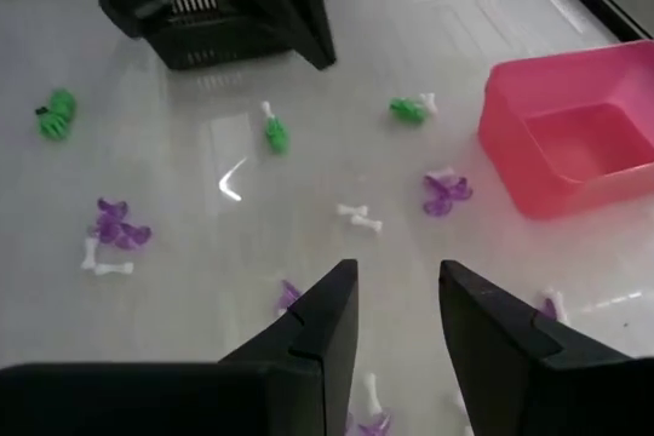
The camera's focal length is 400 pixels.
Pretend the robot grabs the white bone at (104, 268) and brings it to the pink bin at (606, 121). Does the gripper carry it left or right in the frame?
Right.
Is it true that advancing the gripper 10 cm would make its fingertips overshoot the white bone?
No.
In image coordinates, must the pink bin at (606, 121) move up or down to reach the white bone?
Down.
